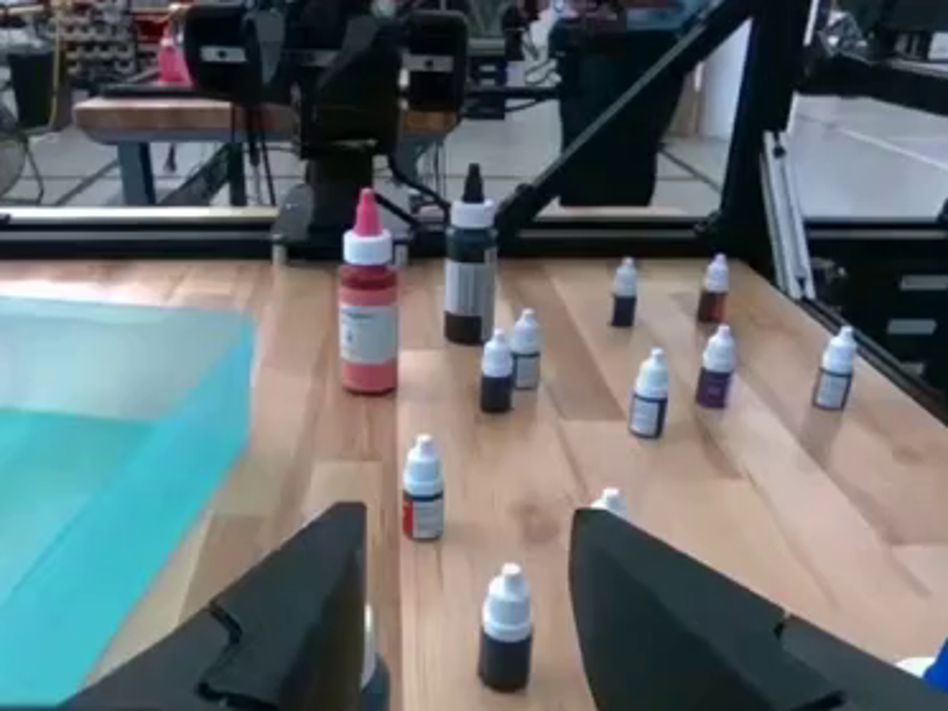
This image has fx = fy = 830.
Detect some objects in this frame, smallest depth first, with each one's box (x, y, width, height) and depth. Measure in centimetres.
black paint bottle: [479, 563, 54, 130], 28.6 cm
black paint bottle: [629, 349, 39, 89], 45.1 cm
red paint bottle: [339, 189, 59, 206], 46.6 cm
black paint bottle: [479, 329, 36, 84], 47.2 cm
small dropper bottle: [696, 324, 40, 86], 48.0 cm
small dropper bottle: [813, 326, 43, 84], 48.5 cm
small dropper bottle: [512, 308, 31, 82], 49.5 cm
black paint bottle: [443, 166, 54, 181], 54.5 cm
black paint bottle: [612, 257, 25, 72], 59.5 cm
small dropper bottle: [696, 252, 33, 72], 61.0 cm
black trash bin: [8, 48, 63, 82], 456.6 cm

